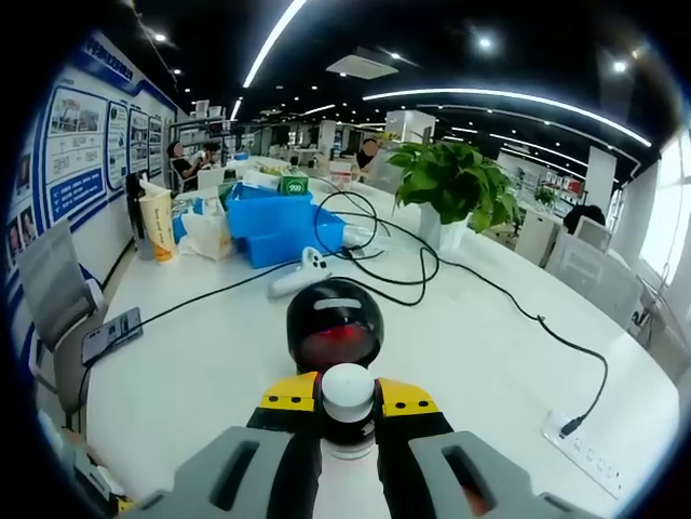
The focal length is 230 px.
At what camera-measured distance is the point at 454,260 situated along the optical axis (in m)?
0.578

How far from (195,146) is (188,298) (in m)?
5.470

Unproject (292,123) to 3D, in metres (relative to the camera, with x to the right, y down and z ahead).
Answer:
(-1.715, -3.814, 5.061)

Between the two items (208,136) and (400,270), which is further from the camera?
(208,136)

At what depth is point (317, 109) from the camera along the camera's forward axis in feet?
16.119

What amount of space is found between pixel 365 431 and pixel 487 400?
0.240 m

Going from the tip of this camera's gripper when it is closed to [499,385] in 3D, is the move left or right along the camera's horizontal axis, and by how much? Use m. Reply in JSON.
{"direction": "right", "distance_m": 0.195}

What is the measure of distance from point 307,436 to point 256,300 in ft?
1.143

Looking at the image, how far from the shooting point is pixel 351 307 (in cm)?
17.8

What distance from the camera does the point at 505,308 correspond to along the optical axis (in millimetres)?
407

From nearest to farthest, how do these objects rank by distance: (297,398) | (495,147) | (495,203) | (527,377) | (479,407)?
(297,398) < (479,407) < (527,377) < (495,203) < (495,147)

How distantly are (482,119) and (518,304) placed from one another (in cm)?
547.1

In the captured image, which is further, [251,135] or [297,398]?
[251,135]

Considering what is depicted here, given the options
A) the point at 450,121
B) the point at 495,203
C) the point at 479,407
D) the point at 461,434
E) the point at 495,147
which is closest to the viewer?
the point at 461,434

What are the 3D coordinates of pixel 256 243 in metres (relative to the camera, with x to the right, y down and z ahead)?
(-0.192, -0.044, 0.409)

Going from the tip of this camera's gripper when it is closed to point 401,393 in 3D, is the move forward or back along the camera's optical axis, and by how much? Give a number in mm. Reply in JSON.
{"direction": "back", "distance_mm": 48}

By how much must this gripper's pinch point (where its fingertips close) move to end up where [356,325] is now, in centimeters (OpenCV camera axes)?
(-1.1, -0.9, 4.8)

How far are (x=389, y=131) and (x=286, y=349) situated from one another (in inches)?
207.24

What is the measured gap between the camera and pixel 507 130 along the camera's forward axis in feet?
11.885

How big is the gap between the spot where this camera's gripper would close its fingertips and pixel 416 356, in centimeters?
20.0

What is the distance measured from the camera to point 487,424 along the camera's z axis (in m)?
0.199

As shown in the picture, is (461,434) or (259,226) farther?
(259,226)

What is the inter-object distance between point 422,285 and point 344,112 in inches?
244.88

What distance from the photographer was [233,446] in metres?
0.046

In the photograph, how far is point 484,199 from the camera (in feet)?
1.492

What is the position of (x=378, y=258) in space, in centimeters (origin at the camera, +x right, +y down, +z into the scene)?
(5.2, -1.9, 54.0)

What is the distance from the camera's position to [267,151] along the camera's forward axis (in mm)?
5215
